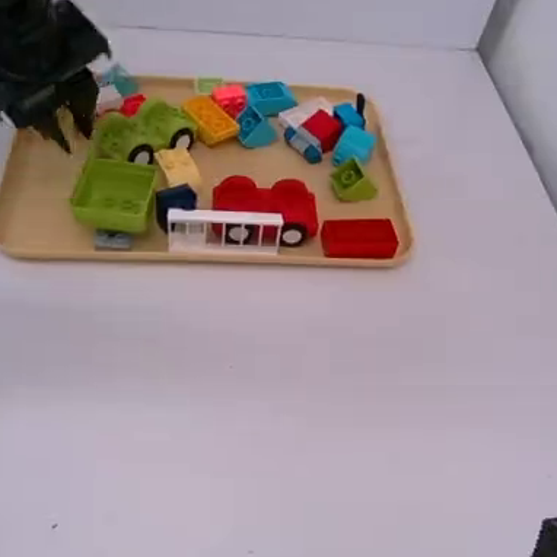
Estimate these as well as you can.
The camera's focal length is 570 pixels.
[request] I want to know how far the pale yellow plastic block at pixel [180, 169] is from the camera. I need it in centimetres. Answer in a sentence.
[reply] The distance from the camera to the pale yellow plastic block at pixel [180, 169] is 53.7 cm.
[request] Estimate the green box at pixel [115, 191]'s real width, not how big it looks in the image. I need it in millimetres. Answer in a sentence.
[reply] Side to side, the width of the green box at pixel [115, 191] is about 65 mm.
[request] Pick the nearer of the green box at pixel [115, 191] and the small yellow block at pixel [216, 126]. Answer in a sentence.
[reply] Depth-wise, of the green box at pixel [115, 191] and the small yellow block at pixel [216, 126], the nearer is the green box.
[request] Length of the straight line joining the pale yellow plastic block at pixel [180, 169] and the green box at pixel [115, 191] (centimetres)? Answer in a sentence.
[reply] The green box at pixel [115, 191] lies at a distance from the pale yellow plastic block at pixel [180, 169] of about 7.0 cm.
